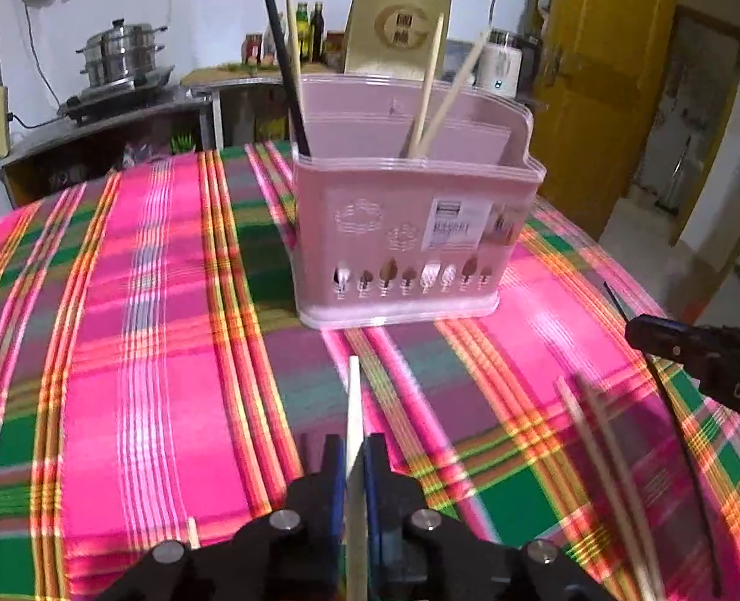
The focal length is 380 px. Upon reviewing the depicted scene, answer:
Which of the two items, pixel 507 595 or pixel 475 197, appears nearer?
pixel 507 595

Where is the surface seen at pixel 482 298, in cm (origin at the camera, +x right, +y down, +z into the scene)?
(8.0, -0.2, 26.1)

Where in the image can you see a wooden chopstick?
(355, 411)

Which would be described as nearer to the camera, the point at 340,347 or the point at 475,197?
the point at 475,197

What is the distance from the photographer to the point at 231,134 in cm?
122.3

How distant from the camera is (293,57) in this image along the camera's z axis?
16.3 centimetres

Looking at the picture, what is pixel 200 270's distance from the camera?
27.1 cm

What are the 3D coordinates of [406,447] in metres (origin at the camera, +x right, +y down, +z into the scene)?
(0.019, 0.074, 0.181)

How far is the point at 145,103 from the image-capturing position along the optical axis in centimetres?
82.3

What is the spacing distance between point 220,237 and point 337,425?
7.99 inches

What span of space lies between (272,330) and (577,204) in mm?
1870

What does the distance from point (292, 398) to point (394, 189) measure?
4.83 inches

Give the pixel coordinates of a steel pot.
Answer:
[122, 59]

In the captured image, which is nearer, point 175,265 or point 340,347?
point 340,347

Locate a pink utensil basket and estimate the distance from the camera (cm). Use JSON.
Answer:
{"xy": [407, 233], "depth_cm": 20.9}

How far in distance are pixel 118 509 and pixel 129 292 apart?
0.551ft

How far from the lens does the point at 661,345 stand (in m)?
0.160

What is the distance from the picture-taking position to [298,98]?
17.3 cm

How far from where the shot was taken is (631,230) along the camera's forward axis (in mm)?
2244

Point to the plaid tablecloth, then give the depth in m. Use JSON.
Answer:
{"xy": [125, 368], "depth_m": 0.195}

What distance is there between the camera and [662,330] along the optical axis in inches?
6.41
